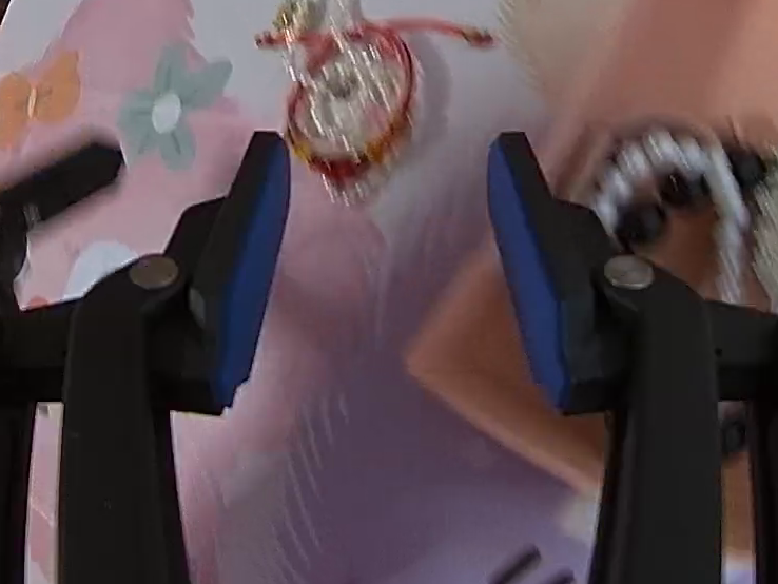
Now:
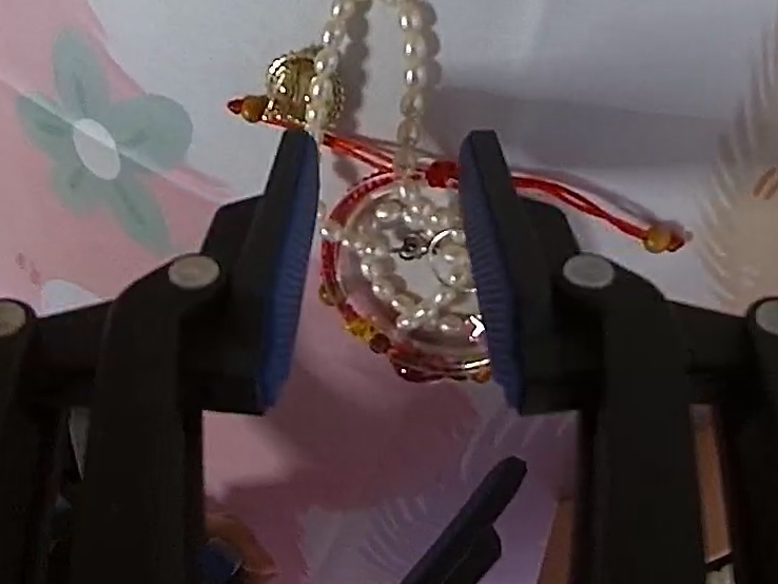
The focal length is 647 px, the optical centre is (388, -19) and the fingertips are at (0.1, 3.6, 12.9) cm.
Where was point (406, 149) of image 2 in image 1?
[342, 29]
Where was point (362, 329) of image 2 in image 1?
[307, 151]
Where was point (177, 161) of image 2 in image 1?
[217, 96]
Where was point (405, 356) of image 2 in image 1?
[331, 162]
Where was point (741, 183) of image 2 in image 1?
out of view
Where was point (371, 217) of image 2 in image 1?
[320, 77]
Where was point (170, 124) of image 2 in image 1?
[217, 75]
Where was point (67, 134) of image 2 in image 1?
[149, 112]
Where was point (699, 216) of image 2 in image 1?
[496, 20]
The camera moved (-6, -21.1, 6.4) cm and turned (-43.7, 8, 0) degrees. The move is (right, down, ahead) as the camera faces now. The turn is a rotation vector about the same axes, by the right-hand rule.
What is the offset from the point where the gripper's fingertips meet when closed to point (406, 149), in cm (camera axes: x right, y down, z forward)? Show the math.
Same point in image 1: (342, 29)
Lens distortion: small
With the camera's turn undone = (342, 29) rotated by (43.7, -8, 0) degrees = (217, -559)
Shift in y = -559 − 149 = -708 px
Pixels from centre = -559 − (-19) = -540 px
Depth = (focal length × move down − pixels from centre × move ahead) ÷ shift = (647 × (-21.1) − (-540) × 6.4) ÷ (-708) = (-13651.7 − (-3456)) ÷ (-708) = -10195.7 ÷ (-708) = 14.4 cm
Right of the camera = (x − centre x) × depth ÷ focal length = (406 − 388) × 14.4 ÷ 647 = 0.4 cm
Down from the camera = (y − centre y) × depth ÷ focal length = (149 − (-19)) × 14.4 ÷ 647 = 3.7 cm
Offset = (right, down, depth) − fingertips = (0.4, 3.7, 14.4) − (0.1, 3.6, 12.9) = (0.3, 0.1, 1.5) cm
Between the fingers? maybe
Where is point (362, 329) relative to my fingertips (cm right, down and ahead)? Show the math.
Same point in image 1: (307, 151)
Lens distortion: large, but it has little effect on this depth
With the camera's turn undone = (307, 151) rotated by (43.7, -8, 0) degrees = (194, -381)
Shift in y = -381 − 329 = -710 px
Pixels from centre = -381 − (-19) = -362 px
Depth = (focal length × move down − pixels from centre × move ahead) ÷ shift = (647 × (-21.1) − (-362) × 6.4) ÷ (-710) = (-13651.7 − (-2316.8)) ÷ (-710) = -11334.9 ÷ (-710) = 16.0 cm
Right of the camera ≈ -0.7 cm
Down from the camera ≈ 9.6 cm
Offset = (right, down, depth) − fingertips = (-0.7, 9.6, 16.0) − (0.1, 3.6, 12.9) = (-0.8, 6.0, 3.1) cm
Between the fingers? no
